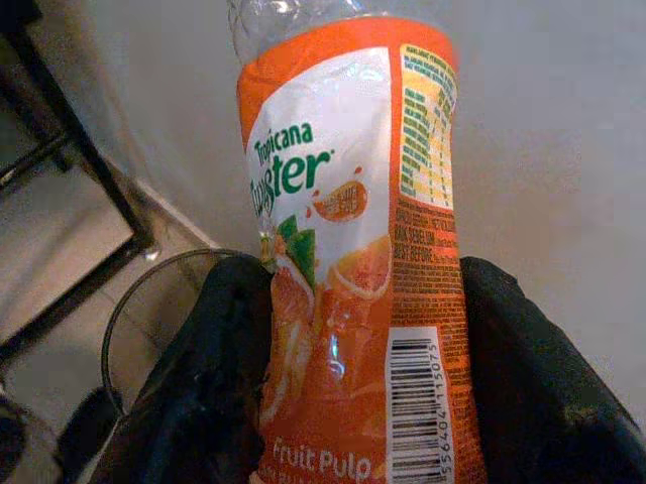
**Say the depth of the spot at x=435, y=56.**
0.080 m.

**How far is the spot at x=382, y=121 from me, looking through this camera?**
0.075 m.

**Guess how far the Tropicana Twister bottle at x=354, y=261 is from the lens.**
0.071 m.

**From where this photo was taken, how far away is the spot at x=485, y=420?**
0.074 m.

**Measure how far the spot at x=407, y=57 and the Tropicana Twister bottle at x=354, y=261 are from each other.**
0.040 m.

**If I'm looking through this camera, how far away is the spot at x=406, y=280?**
0.072 m.

